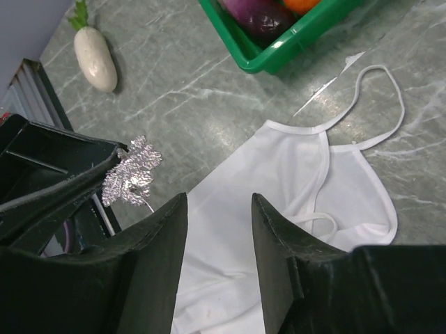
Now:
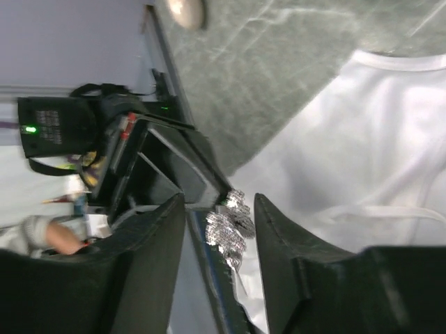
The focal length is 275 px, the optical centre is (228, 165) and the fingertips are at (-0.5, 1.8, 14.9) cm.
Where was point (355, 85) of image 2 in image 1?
[268, 141]
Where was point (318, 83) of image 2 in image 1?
[237, 141]
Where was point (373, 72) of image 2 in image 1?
[279, 133]
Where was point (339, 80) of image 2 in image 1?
[255, 138]
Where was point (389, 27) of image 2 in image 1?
[282, 110]
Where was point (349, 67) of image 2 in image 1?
[263, 130]
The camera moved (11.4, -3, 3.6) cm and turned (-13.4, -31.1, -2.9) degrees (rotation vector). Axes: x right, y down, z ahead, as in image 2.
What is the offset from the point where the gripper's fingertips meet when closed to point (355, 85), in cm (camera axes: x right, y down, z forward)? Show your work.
Match in image 1: (268, 141)
Lens distortion: small
Without the rotation = (268, 141) rotated by (13.4, 31.1, 2.9) degrees = (467, 62)
Parallax in x = 467 - 355 = 112 px
Pixels from centre = 467 - 228 = 239 px
Depth = (focal length * move right - pixels from centre * move ahead) / parallax = (275 * 11.4 - 239 * 3.6) / 112 = (3135 - 860.4) / 112 = 2274.6 / 112 = 20.3 cm
Right of the camera: about 9.6 cm
Down from the camera: about -6.0 cm
Offset = (right, down, depth) - fingertips = (9.6, -6.0, 20.3) - (-0.5, 1.8, 14.9) = (10.1, -7.8, 5.4) cm
Between the fingers? no
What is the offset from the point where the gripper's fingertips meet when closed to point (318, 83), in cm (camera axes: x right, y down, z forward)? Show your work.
Match in image 1: (237, 141)
Lens distortion: small
Without the rotation = (237, 141) rotated by (13.4, 31.1, 2.9) degrees = (417, 65)
Parallax in x = 417 - 318 = 99 px
Pixels from centre = 417 - 228 = 189 px
Depth = (focal length * move right - pixels from centre * move ahead) / parallax = (275 * 11.4 - 189 * 3.6) / 99 = (3135 - 680.4) / 99 = 2454.6 / 99 = 24.8 cm
Right of the camera = (x - centre x) * depth / focal length = (318 - 228) * 24.8 / 275 = 8.1 cm
Down from the camera = (y - centre y) * depth / focal length = (83 - 165) * 24.8 / 275 = -7.4 cm
Offset = (right, down, depth) - fingertips = (8.1, -7.4, 24.8) - (-0.5, 1.8, 14.9) = (8.6, -9.2, 9.9) cm
Between the fingers? no
